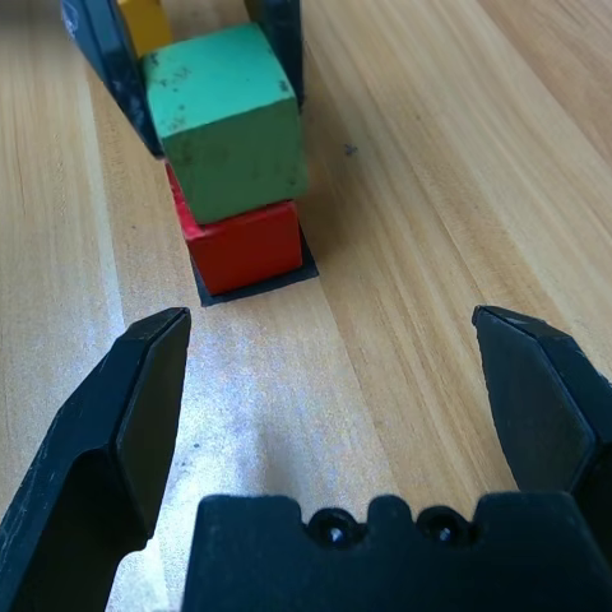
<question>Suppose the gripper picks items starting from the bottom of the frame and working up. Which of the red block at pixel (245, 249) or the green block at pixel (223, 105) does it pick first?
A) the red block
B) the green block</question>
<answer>A</answer>
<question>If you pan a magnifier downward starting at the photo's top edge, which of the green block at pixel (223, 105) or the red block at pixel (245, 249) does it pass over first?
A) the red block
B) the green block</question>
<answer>B</answer>
